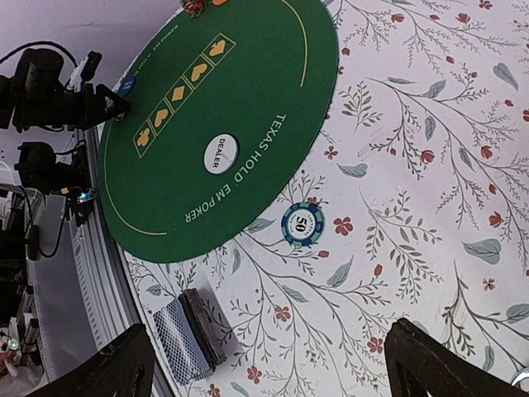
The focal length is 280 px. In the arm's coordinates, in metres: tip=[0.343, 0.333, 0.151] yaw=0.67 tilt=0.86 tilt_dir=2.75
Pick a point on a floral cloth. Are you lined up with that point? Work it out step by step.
Floral cloth: at (414, 171)
Where the gripper would land if it went straight down: (354, 301)
Offset right in the picture ≈ 0.060 m
Offset up in the picture ≈ 0.100 m
Picture right, in the arm's axes = (cos(yaw), sin(yaw)) = (cos(0.67), sin(0.67)) = (0.784, 0.621)
Picture up, in the arm's axes = (-sin(yaw), cos(yaw)) = (-0.621, 0.784)
Move = offset right * picture right + offset up * picture up = 0.060 * (0.784, 0.621) + 0.100 * (-0.621, 0.784) = (-0.015, 0.116) m
New position = tip + move = (0.343, 0.333) + (-0.015, 0.116) = (0.328, 0.449) m
Length of the move = sqrt((-0.015)^2 + 0.116^2) = 0.117 m
Lined up (within 0.02 m)? 0.117 >= 0.02, so no
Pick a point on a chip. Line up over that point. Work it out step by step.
Chip: at (302, 222)
Where the gripper would land if it went straight down: (354, 301)
Offset right in the picture ≈ -0.043 m
Offset up in the picture ≈ 0.071 m
Picture right, in the arm's axes = (cos(yaw), sin(yaw)) = (cos(0.67), sin(0.67)) = (0.784, 0.621)
Picture up, in the arm's axes = (-sin(yaw), cos(yaw)) = (-0.621, 0.784)
Move = offset right * picture right + offset up * picture up = -0.043 * (0.784, 0.621) + 0.071 * (-0.621, 0.784) = (-0.078, 0.029) m
New position = tip + move = (0.343, 0.333) + (-0.078, 0.029) = (0.265, 0.362) m
Length of the move = sqrt((-0.078)^2 + 0.029^2) = 0.083 m
Lined up before moving (within 0.02 m)? 0.083 >= 0.02, so no
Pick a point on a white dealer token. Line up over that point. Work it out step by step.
White dealer token: at (221, 152)
Where the gripper would land if it went straight down: (354, 301)
Offset right in the picture ≈ -0.133 m
Offset up in the picture ≈ 0.160 m
Picture right, in the arm's axes = (cos(yaw), sin(yaw)) = (cos(0.67), sin(0.67)) = (0.784, 0.621)
Picture up, in the arm's axes = (-sin(yaw), cos(yaw)) = (-0.621, 0.784)
Move = offset right * picture right + offset up * picture up = -0.133 * (0.784, 0.621) + 0.160 * (-0.621, 0.784) = (-0.204, 0.043) m
New position = tip + move = (0.343, 0.333) + (-0.204, 0.043) = (0.139, 0.376) m
Length of the move = sqrt((-0.204)^2 + 0.043^2) = 0.208 m
Lined up before moving (within 0.02 m)? 0.208 >= 0.02, so no
